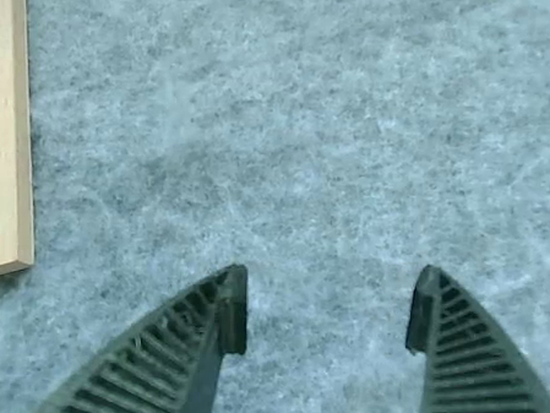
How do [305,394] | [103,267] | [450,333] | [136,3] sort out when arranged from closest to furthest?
[450,333] → [305,394] → [103,267] → [136,3]

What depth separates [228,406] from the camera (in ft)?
0.489

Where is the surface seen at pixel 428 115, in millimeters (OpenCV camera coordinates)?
(45, -27, 161)

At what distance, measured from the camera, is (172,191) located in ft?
0.556

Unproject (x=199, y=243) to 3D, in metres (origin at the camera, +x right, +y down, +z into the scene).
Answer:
(-0.022, 0.011, 0.163)

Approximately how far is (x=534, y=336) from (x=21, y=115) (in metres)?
0.167

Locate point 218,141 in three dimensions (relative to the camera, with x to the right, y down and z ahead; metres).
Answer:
(-0.018, -0.020, 0.171)

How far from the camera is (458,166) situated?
0.155m

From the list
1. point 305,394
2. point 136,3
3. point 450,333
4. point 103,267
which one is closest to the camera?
point 450,333

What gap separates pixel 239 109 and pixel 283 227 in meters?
0.041

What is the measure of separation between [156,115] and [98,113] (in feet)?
0.068

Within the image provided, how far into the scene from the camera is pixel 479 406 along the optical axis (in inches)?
3.36

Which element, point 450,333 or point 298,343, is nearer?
point 450,333

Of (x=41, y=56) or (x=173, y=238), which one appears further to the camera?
(x=41, y=56)

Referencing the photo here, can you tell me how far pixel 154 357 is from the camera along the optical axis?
0.100 meters

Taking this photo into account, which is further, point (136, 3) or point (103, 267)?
point (136, 3)

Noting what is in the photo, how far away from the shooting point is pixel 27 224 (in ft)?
0.567

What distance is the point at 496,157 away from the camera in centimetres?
15.4

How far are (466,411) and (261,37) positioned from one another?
0.133 metres

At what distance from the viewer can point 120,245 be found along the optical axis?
16.8 centimetres

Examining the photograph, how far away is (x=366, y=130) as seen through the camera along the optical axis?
0.164 m

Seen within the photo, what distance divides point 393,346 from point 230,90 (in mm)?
92
